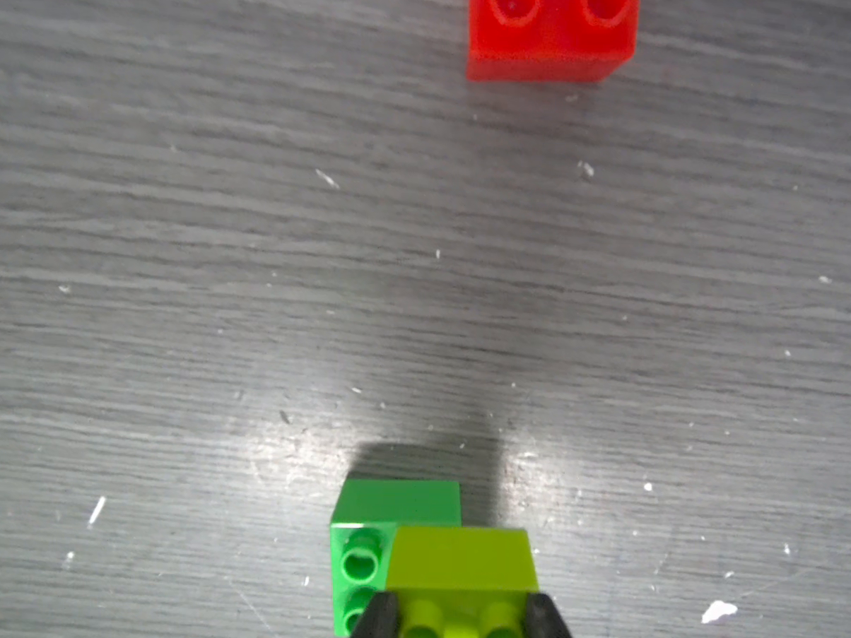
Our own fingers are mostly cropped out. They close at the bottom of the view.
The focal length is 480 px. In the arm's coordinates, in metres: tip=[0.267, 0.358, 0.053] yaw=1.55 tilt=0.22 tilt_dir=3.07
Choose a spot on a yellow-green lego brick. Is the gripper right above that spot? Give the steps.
Yellow-green lego brick: pixel (462, 562)
Spot straight below the gripper: (477, 615)
Error right in the image ≈ -0.003 m
Error up in the image ≈ 0.007 m
Image right, in the arm's axes = (cos(yaw), sin(yaw)) = (cos(1.55), sin(1.55)) = (0.021, 1.000)
Image up, in the arm's axes = (-sin(yaw), cos(yaw)) = (-1.000, 0.021)
Move = error right * image right + error up * image up = -0.003 * (0.021, 1.000) + 0.007 * (-1.000, 0.021) = (-0.007, -0.003) m
Goal = tip + move = (0.267, 0.358) + (-0.007, -0.003) = (0.260, 0.355) m
Distance to move = sqrt((-0.007)^2 + (-0.003)^2) = 0.008 m
Lined up (within 0.02 m)? 0.008 < 0.02, so yes
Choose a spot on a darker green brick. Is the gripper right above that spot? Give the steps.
Darker green brick: pixel (390, 504)
Spot straight below the gripper: (477, 615)
Error right in the image ≈ -0.022 m
Error up in the image ≈ 0.007 m
Image right, in the arm's axes = (cos(yaw), sin(yaw)) = (cos(1.55), sin(1.55)) = (0.021, 1.000)
Image up, in the arm's axes = (-sin(yaw), cos(yaw)) = (-1.000, 0.021)
Move = error right * image right + error up * image up = -0.022 * (0.021, 1.000) + 0.007 * (-1.000, 0.021) = (-0.007, -0.022) m
Goal = tip + move = (0.267, 0.358) + (-0.007, -0.022) = (0.260, 0.336) m
Distance to move = sqrt((-0.007)^2 + (-0.022)^2) = 0.023 m
Lined up (within 0.02 m)? 0.023 >= 0.02, so no
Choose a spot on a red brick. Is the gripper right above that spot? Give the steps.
Red brick: pixel (553, 3)
Spot straight below the gripper: (477, 615)
Error right in the image ≈ 0.013 m
Error up in the image ≈ 0.108 m
Image right, in the arm's axes = (cos(yaw), sin(yaw)) = (cos(1.55), sin(1.55)) = (0.021, 1.000)
Image up, in the arm's axes = (-sin(yaw), cos(yaw)) = (-1.000, 0.021)
Move = error right * image right + error up * image up = 0.013 * (0.021, 1.000) + 0.108 * (-1.000, 0.021) = (-0.108, 0.015) m
Goal = tip + move = (0.267, 0.358) + (-0.108, 0.015) = (0.159, 0.373) m
Distance to move = sqrt((-0.108)^2 + 0.015^2) = 0.109 m
Lined up (within 0.02 m)? 0.109 >= 0.02, so no
